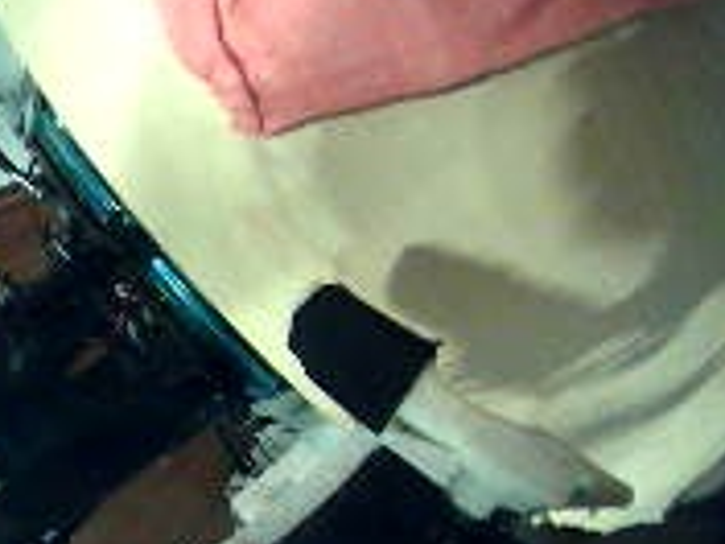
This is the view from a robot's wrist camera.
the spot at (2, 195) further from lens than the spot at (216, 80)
Yes.

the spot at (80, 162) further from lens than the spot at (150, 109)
Yes.

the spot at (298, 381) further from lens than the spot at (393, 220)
Yes.

